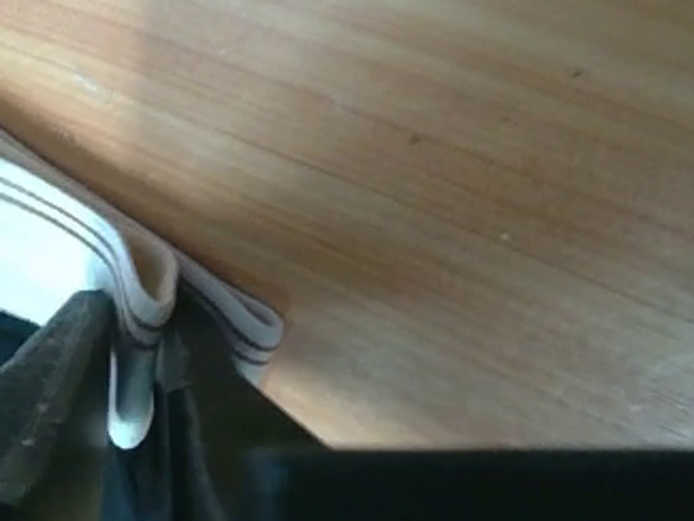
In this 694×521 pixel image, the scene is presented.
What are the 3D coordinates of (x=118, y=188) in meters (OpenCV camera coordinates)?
(-0.036, -0.011, 0.140)

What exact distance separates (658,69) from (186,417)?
56 millimetres

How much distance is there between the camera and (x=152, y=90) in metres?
0.122

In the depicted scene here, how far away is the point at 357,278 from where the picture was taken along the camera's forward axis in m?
0.127

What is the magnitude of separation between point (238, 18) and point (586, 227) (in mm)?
46

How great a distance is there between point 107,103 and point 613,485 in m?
0.106

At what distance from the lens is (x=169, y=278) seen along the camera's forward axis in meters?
0.137

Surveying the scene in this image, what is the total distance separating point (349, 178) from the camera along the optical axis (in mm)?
116

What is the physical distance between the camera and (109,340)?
0.136 metres

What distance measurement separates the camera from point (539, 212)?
0.106 meters

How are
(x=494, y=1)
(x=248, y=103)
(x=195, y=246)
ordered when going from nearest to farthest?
(x=494, y=1) → (x=248, y=103) → (x=195, y=246)

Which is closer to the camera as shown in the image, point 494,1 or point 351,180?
point 494,1

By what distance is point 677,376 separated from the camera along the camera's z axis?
0.368ft

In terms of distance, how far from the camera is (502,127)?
10.1 centimetres

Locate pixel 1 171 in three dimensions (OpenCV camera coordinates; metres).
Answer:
(-0.055, -0.014, 0.139)

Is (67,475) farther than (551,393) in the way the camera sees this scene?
No

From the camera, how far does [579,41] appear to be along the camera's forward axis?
0.091 m

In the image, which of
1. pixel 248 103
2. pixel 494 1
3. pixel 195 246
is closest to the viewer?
pixel 494 1

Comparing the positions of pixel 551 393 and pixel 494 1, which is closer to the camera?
pixel 494 1

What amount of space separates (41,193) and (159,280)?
0.078ft

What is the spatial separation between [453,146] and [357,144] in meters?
0.012

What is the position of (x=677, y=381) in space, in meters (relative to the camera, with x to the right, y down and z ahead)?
(0.036, 0.013, 0.112)

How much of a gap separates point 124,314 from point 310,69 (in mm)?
53
